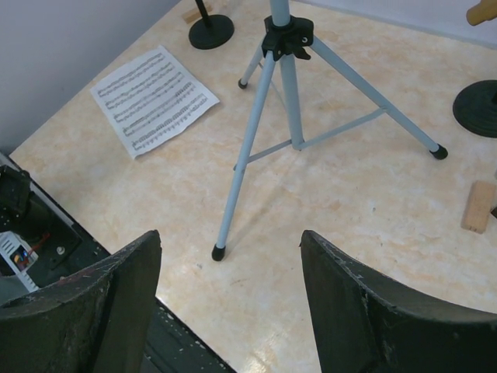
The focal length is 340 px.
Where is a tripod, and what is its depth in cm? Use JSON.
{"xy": [290, 36], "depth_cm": 36.3}
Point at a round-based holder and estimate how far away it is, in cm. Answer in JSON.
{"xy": [494, 120], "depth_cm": 52.0}
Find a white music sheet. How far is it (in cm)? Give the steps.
Position in the image: (151, 96)
Opposite edges: (111, 125), (190, 73)
Apparent span = √((190 - 111)² + (125 - 73)²) = 95 px
Actual span ≈ 20.9 cm
Distance = focal length · actual span / apparent span = 340 · 20.9 / 95 = 74.8 cm
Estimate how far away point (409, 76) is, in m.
0.618
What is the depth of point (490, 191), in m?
0.470
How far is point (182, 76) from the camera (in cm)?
76.1
